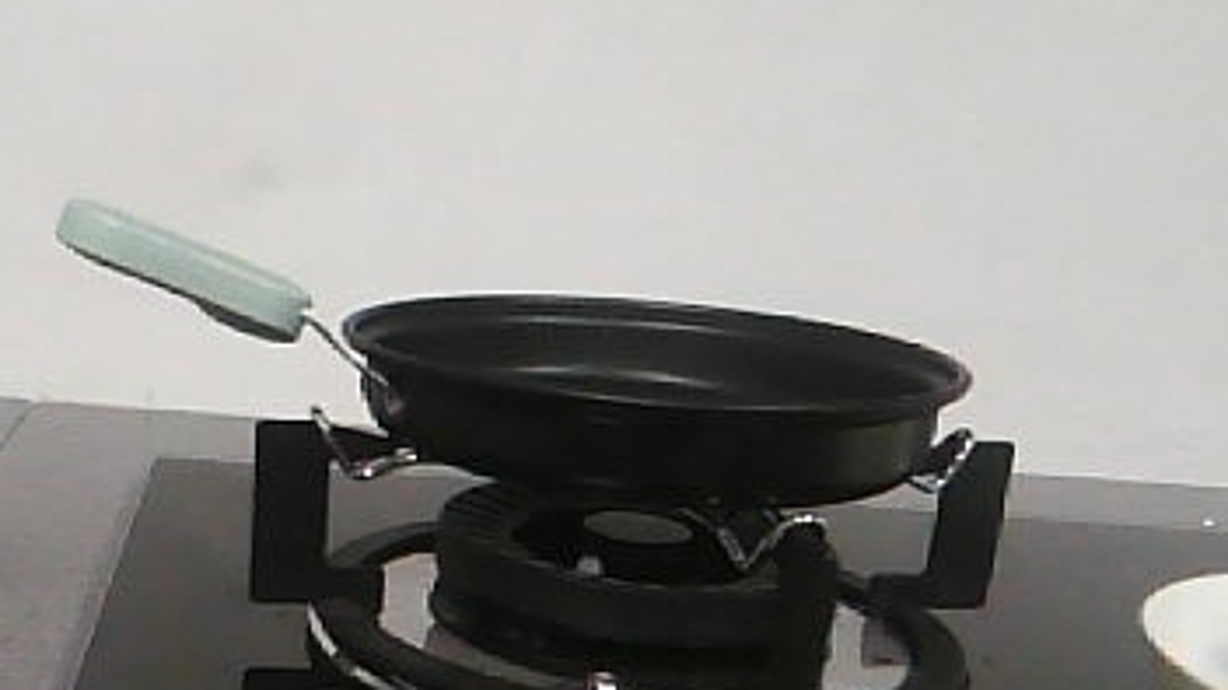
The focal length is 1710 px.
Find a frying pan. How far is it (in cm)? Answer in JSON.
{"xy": [551, 394], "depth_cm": 38.6}
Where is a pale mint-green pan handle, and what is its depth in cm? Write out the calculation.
Location: (232, 288)
Opposite edges: (62, 221), (305, 321)
Apparent size = √((305 - 62)² + (321 - 221)²) = 263 px
Real size ≈ 6.2 cm
Distance = focal length × real size / apparent size = 1710 × 6.2 / 263 = 40.3 cm
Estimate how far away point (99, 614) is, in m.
0.480
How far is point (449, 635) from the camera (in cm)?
45.1
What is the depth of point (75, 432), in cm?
68.4
